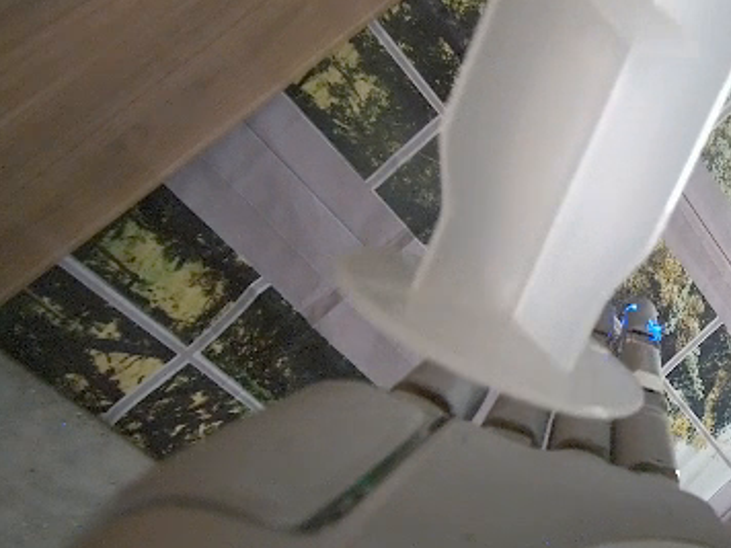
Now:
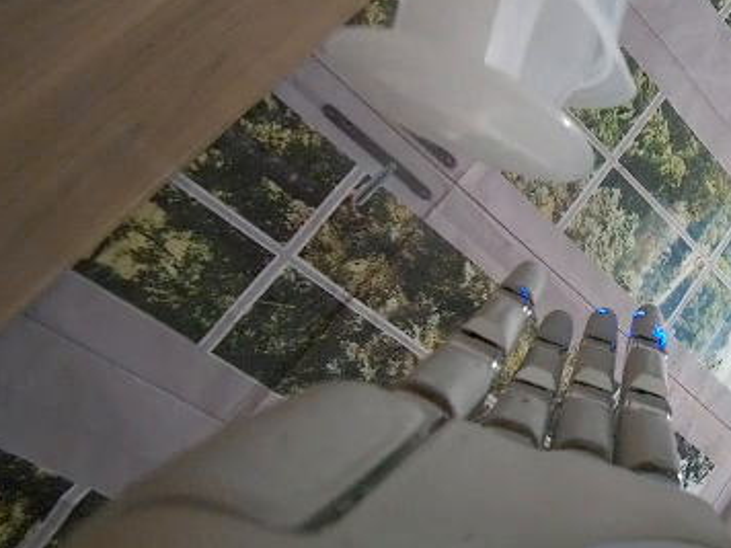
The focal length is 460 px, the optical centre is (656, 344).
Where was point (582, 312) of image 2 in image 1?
[696, 233]
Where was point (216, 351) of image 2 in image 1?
[378, 191]
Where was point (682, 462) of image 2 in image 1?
out of view
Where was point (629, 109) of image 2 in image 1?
out of view
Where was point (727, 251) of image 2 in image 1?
out of view
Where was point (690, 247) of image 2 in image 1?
out of view
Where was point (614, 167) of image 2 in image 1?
out of view
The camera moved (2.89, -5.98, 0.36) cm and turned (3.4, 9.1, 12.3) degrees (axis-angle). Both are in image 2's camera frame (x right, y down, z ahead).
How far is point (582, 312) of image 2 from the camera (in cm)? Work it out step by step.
Match in image 1: (696, 233)
Lens distortion: small, but non-square pixels can throw off triangulation
Depth by eye ≈ 61.8 cm
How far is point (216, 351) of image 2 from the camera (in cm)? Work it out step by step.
Match in image 1: (378, 191)
Lens distortion: small, but non-square pixels can throw off triangulation
Depth by eye ≈ 46.8 cm
